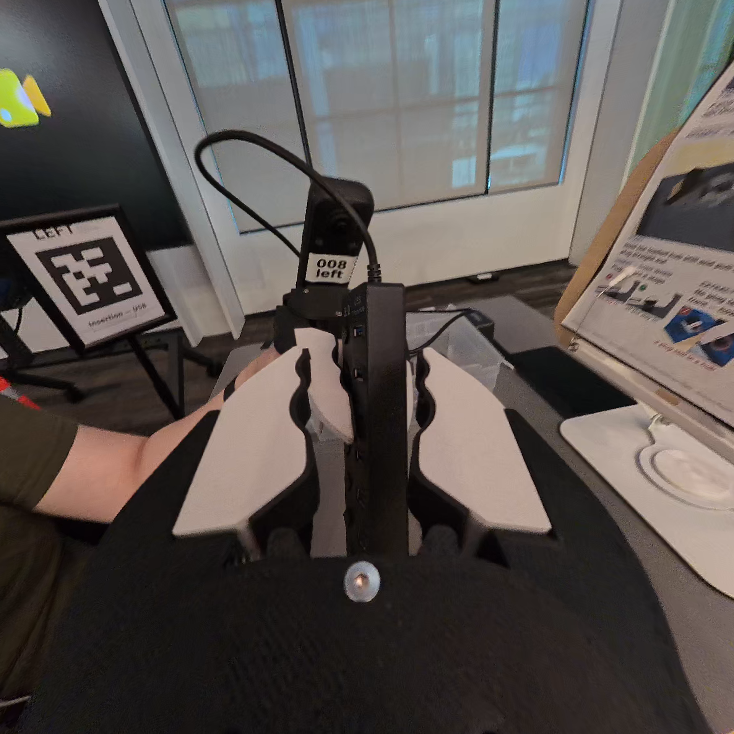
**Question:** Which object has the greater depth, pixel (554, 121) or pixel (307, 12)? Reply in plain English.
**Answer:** In this photo, of pixel (554, 121) and pixel (307, 12), the more distant one is pixel (554, 121).

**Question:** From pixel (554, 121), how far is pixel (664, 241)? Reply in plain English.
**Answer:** Taking depth into account, pixel (554, 121) and pixel (664, 241) are 334.1cm apart.

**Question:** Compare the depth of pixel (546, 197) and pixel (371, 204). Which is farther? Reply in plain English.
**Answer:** Measured from the camera, the farther of pixel (546, 197) and pixel (371, 204) is pixel (546, 197).

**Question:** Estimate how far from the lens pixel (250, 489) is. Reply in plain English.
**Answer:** The distance between the lens and pixel (250, 489) is 6.9cm.

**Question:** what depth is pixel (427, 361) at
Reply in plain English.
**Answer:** Pixel (427, 361) has a depth from the camera of 11.5cm.

